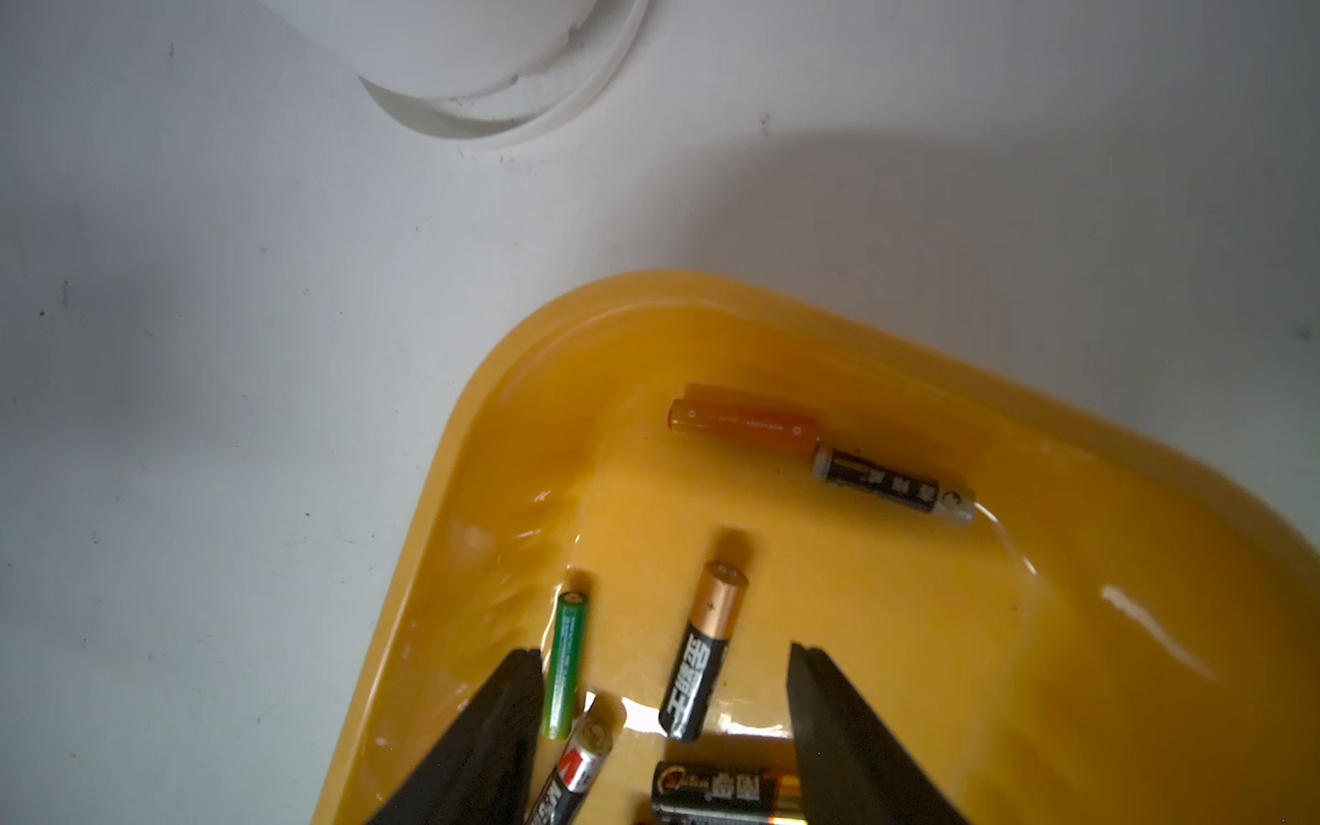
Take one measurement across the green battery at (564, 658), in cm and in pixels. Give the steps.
Real span ≈ 4.5 cm
Opposite edges: (556, 739), (572, 591)
Span in the image = √((572 - 556)² + (739 - 591)²) = 149 px
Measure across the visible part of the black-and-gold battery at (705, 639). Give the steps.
Real span ≈ 5.2 cm
Opposite edges: (675, 740), (727, 567)
Span in the image = √((727 - 675)² + (740 - 567)²) = 181 px
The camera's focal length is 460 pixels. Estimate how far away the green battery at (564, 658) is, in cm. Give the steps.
Distance from the camera = focal length · real span / span in the image = 460 · 4.5 / 149 = 13.9 cm
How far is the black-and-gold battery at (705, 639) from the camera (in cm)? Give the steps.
Distance from the camera = focal length · real span / span in the image = 460 · 5.2 / 181 = 13.2 cm
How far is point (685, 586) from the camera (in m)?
0.146
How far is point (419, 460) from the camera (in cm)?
16.9
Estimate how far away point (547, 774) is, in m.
0.156
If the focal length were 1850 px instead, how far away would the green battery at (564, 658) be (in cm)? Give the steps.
Distance from the camera = focal length · real span / span in the image = 1850 · 4.5 / 149 = 55.9 cm
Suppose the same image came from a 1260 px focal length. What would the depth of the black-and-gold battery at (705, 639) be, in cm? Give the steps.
Distance from the camera = focal length · real span / span in the image = 1260 · 5.2 / 181 = 36.2 cm
